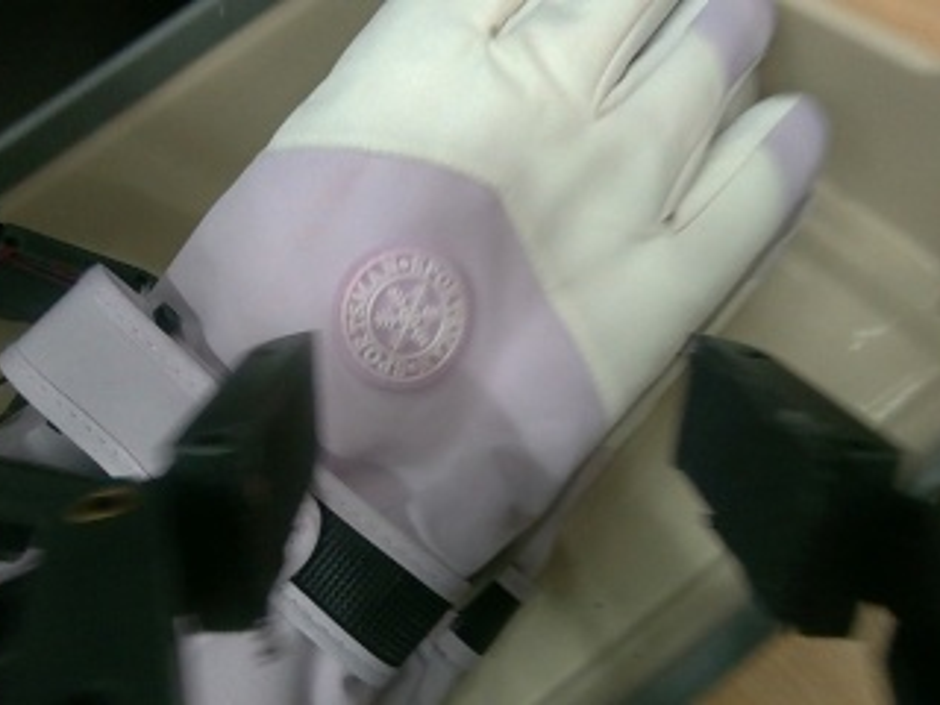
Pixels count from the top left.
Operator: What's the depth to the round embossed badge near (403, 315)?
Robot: Approx. 13.2 centimetres
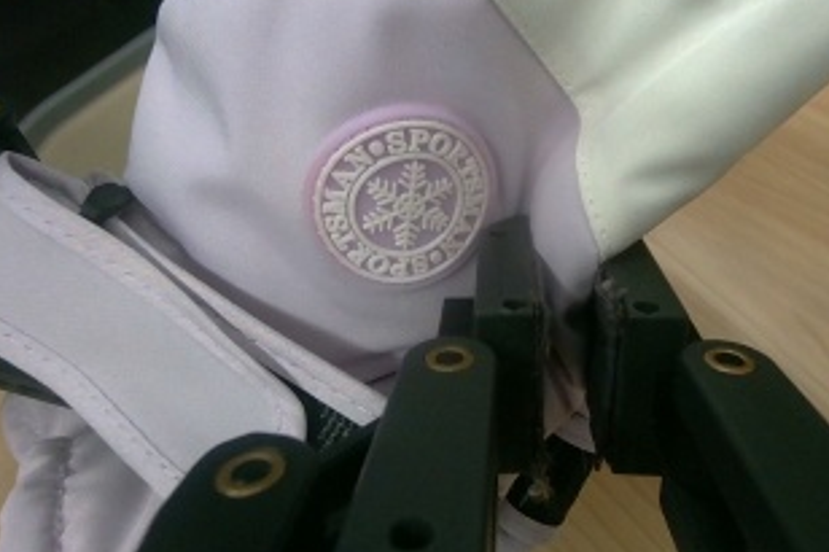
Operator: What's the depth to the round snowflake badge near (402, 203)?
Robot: Approx. 8.3 centimetres
